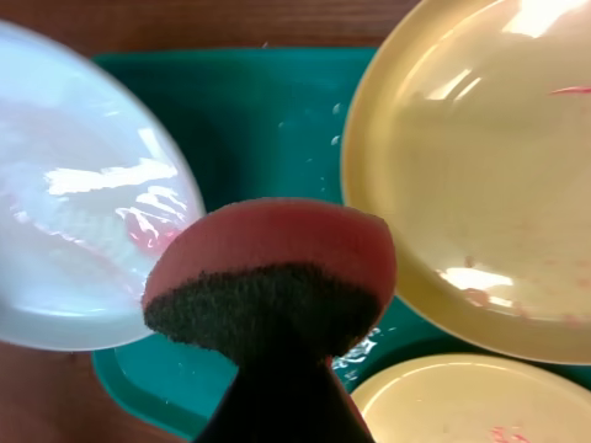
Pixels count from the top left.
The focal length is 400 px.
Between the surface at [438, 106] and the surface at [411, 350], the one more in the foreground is the surface at [438, 106].
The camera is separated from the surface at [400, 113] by 7.9 inches.
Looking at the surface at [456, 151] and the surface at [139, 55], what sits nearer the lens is the surface at [456, 151].
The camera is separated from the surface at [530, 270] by 8.0 inches.
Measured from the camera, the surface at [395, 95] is 7.7 inches away.
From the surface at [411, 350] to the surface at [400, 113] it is 5.5 inches.
